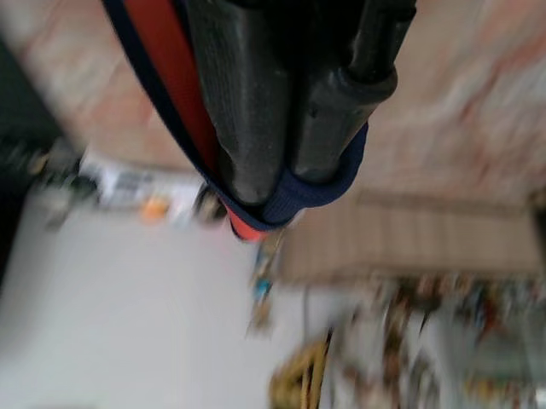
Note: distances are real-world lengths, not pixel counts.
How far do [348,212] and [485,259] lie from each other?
38.1cm

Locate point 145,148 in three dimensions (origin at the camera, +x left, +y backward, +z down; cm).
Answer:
(19.1, -50.7, -9.2)

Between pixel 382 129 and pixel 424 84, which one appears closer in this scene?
pixel 424 84

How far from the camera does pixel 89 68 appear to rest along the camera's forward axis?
0.34m

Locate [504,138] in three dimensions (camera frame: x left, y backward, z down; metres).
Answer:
(-0.328, -0.477, -0.102)

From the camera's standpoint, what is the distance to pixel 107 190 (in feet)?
3.44

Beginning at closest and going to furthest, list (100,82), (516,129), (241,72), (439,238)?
(241,72), (100,82), (516,129), (439,238)

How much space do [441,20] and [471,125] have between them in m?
0.21

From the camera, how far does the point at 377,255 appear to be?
798mm

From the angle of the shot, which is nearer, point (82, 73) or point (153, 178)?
point (82, 73)

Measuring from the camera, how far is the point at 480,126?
1.453 ft

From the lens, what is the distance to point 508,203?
95.1 centimetres

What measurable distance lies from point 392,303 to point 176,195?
0.78 m

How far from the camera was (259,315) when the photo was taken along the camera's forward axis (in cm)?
119.7

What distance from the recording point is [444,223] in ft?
2.86

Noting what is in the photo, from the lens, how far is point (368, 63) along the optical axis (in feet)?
0.27

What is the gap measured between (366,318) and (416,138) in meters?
0.76

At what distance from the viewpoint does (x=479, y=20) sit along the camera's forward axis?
0.28 m

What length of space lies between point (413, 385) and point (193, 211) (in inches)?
37.13

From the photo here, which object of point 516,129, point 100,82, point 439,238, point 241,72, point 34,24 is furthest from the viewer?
point 439,238

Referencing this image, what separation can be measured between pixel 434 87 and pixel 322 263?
2.182ft

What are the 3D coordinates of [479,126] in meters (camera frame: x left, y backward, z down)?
(-0.271, -0.443, -0.111)
